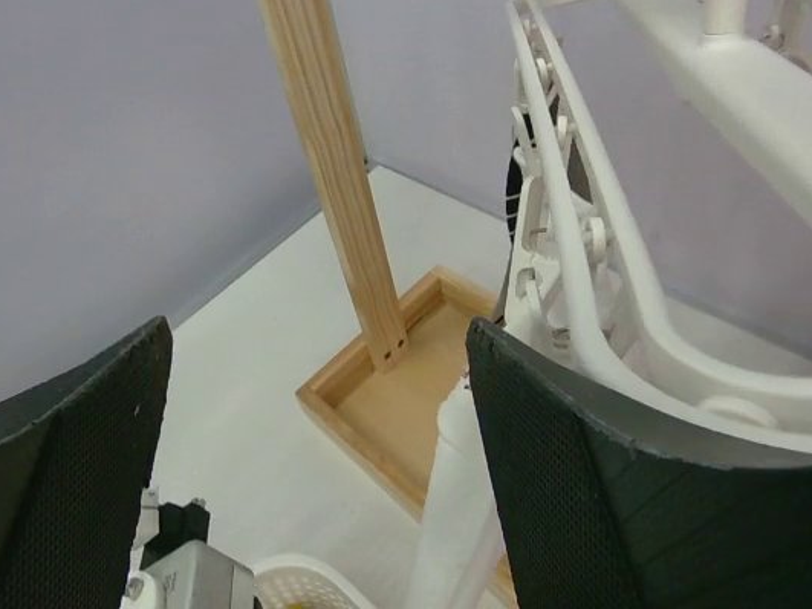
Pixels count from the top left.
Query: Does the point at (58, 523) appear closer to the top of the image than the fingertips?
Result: no
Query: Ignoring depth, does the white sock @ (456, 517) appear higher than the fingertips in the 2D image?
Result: no
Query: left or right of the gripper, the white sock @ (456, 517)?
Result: right
